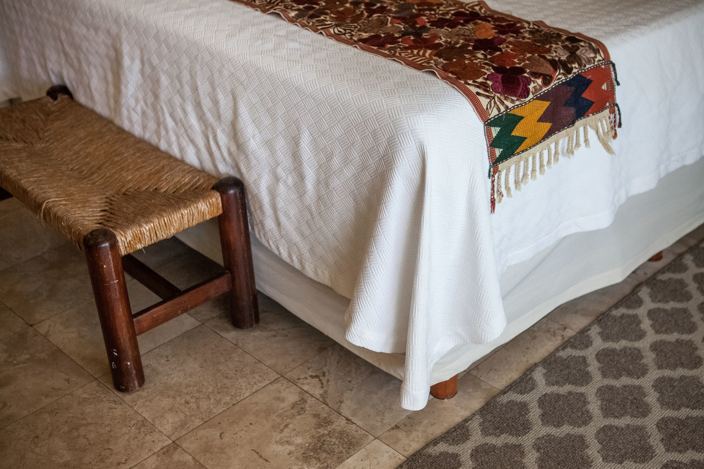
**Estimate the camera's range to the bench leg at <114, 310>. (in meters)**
Roughly 2.55 metres

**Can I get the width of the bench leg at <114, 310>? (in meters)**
Roughly 0.07 metres

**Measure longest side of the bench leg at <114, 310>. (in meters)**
Roughly 0.39 metres

